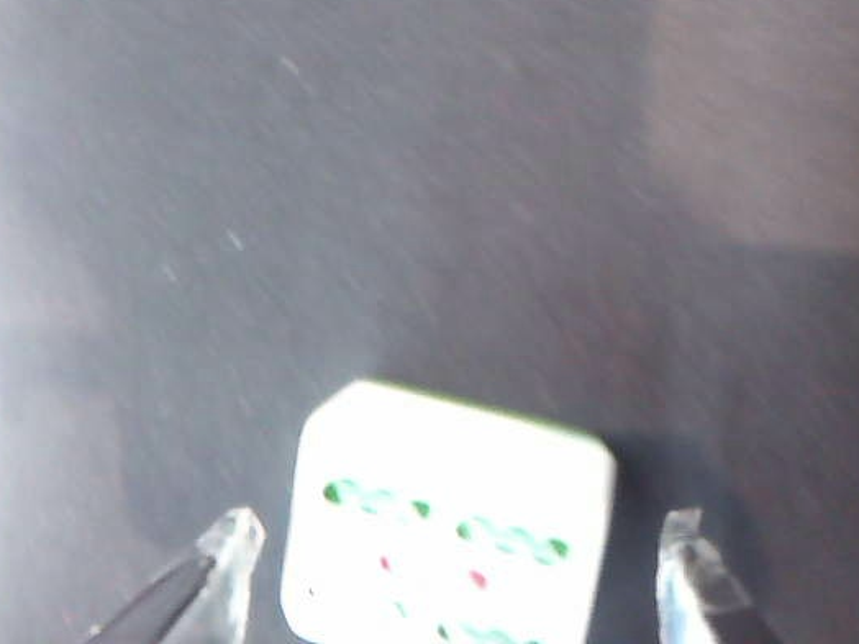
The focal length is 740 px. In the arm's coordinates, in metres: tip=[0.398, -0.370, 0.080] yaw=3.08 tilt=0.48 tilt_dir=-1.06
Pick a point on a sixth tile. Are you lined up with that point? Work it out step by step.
Sixth tile: at (449, 521)
Spot straight below the gripper: (481, 508)
Offset right in the image ≈ -0.005 m
Offset up in the image ≈ -0.002 m
Image right, in the arm's axes = (cos(yaw), sin(yaw)) = (cos(3.08), sin(3.08)) = (-0.998, 0.062)
Image up, in the arm's axes = (-sin(yaw), cos(yaw)) = (-0.062, -0.998)
Move = offset right · image right + offset up · image up = -0.005 · (-0.998, 0.062) + (-0.002) · (-0.062, -0.998) = (0.005, 0.002) m
Goal = tip + move = (0.398, -0.370) + (0.005, 0.002) = (0.403, -0.368) m
Distance to move = √(0.005² + 0.002²) = 0.005 m
Lined up (within 0.02 m)? 0.005 < 0.02, so yes
